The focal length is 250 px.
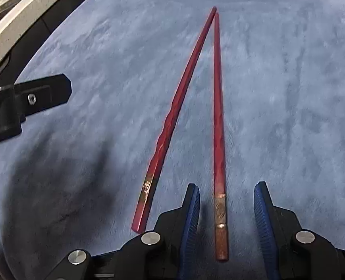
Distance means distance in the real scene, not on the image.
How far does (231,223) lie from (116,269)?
0.288 ft

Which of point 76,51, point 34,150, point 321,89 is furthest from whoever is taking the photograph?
point 76,51

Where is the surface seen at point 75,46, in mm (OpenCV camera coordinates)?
(-141, -125, 309)

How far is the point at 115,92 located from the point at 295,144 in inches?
6.43

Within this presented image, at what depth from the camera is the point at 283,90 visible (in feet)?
0.557

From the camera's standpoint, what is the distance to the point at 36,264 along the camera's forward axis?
0.551 feet

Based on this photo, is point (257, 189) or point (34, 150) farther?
point (34, 150)

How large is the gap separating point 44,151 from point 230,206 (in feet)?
0.609

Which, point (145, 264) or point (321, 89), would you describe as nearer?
point (145, 264)

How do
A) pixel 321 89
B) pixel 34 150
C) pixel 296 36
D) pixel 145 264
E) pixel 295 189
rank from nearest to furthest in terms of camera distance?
pixel 145 264 → pixel 295 189 → pixel 321 89 → pixel 296 36 → pixel 34 150

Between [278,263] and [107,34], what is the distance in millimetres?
312

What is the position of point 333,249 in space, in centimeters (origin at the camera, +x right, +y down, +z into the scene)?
(5.0, 3.7, 6.2)

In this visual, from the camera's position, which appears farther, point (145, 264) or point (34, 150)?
point (34, 150)

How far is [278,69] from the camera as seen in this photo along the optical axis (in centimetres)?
18.1

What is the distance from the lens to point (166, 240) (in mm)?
85

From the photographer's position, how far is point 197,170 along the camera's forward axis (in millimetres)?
161

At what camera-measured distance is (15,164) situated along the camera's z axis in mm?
235

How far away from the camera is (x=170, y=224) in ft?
0.308

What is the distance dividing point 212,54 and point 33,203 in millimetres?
216

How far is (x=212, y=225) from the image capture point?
140mm

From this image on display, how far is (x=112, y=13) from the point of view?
32.6 centimetres

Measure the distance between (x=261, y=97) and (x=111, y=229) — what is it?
0.145m

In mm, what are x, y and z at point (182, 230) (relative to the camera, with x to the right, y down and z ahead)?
(3, 34, 90)
